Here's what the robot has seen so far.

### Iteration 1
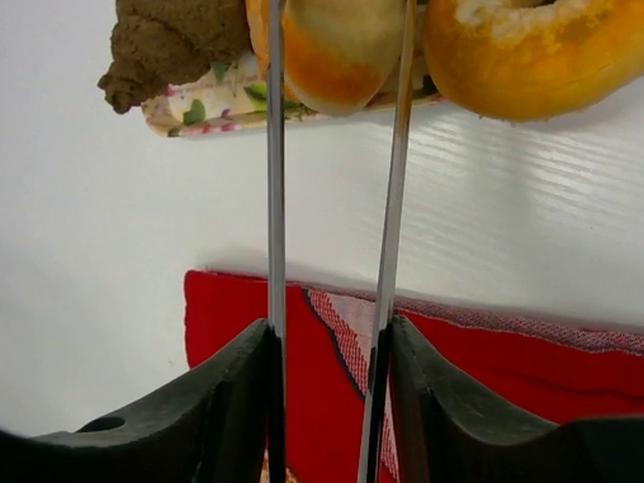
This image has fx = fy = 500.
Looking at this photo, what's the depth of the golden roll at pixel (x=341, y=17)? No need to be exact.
170 mm

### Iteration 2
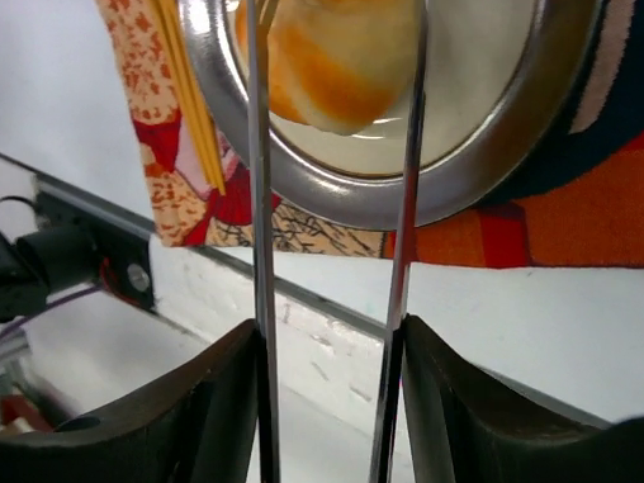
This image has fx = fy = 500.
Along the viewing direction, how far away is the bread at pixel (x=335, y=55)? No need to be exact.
200 mm
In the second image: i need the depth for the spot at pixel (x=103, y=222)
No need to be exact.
487 mm
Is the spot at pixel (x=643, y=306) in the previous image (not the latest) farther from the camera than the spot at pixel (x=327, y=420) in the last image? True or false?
false
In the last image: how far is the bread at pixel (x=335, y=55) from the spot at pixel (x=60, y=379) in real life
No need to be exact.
763 mm
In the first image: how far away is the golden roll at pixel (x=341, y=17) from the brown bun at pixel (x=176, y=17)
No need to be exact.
105 mm
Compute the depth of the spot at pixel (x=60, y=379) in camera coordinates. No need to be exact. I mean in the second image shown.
779 mm
